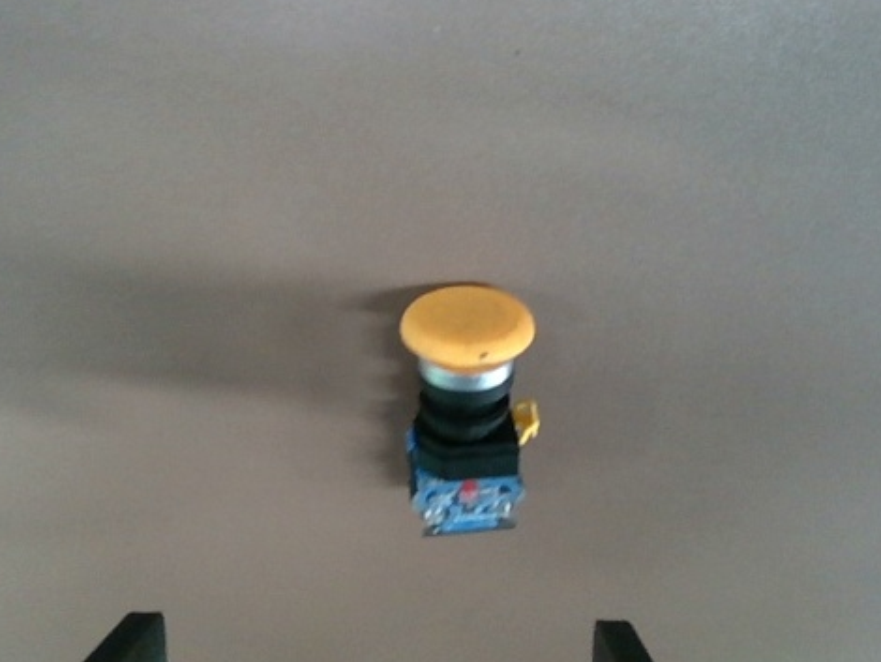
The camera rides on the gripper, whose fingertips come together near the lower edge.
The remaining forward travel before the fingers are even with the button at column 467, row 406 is 55 mm.
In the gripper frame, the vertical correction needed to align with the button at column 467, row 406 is 51 mm up.
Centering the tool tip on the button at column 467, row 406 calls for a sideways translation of 23 mm right.
